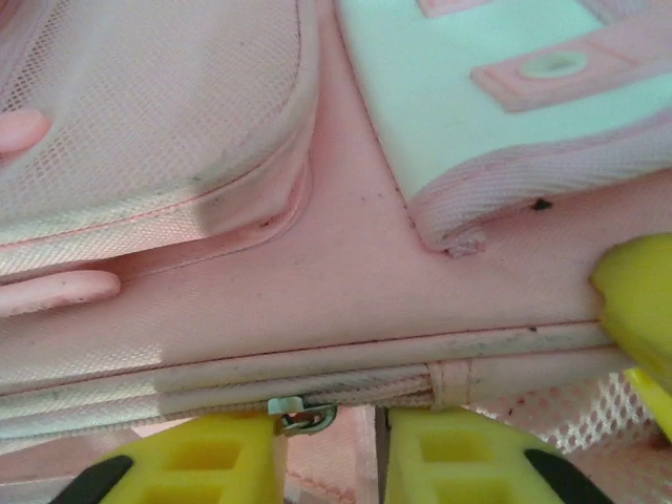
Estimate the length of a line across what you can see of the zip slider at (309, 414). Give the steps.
Actual size: about 1.0 cm
Edge pixels: (280, 417), (336, 412)
Size in pixels = sqrt((336 - 280)^2 + (417 - 412)^2) = 56 px
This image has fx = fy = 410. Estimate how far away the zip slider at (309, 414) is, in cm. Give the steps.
Depth = focal length * actual size / size in pixels = 410 * 1.0 / 56 = 7.3 cm
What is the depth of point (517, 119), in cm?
7.9
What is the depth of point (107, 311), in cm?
8.1
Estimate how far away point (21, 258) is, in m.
0.074
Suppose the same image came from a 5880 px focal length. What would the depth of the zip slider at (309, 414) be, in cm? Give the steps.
Depth = focal length * actual size / size in pixels = 5880 * 1.0 / 56 = 105.0 cm
